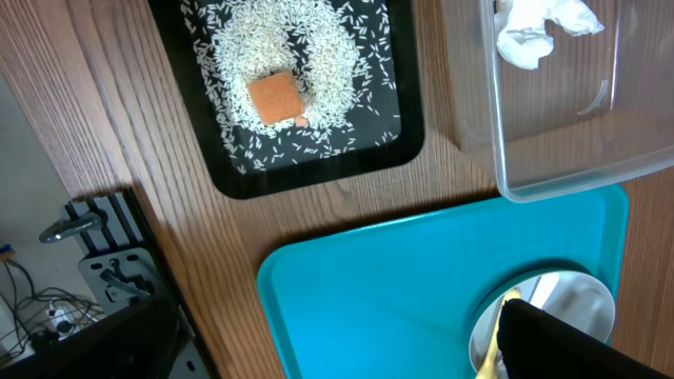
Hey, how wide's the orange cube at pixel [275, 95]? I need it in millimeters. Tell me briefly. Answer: Maybe 37 millimetres.
